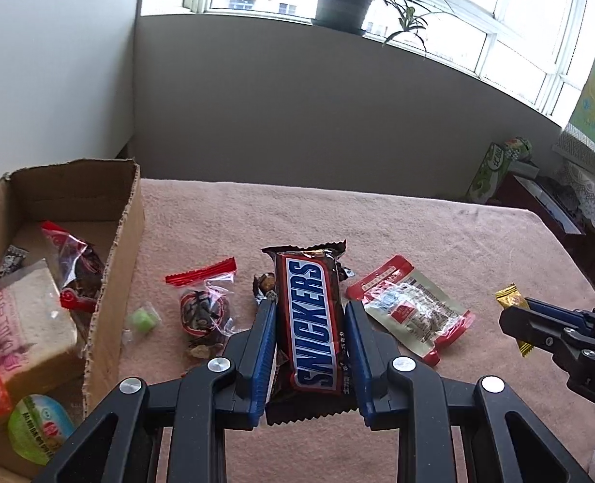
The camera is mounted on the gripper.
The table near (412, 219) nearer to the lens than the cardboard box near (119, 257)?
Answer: No
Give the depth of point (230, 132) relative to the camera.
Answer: ~72.0 cm
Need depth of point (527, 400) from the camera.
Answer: ~17.3 cm
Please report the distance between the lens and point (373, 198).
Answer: ~36.3 cm
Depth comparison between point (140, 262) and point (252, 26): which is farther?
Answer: Point (252, 26)
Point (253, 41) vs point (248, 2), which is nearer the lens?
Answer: Point (253, 41)
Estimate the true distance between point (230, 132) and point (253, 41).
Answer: ~24.4 cm
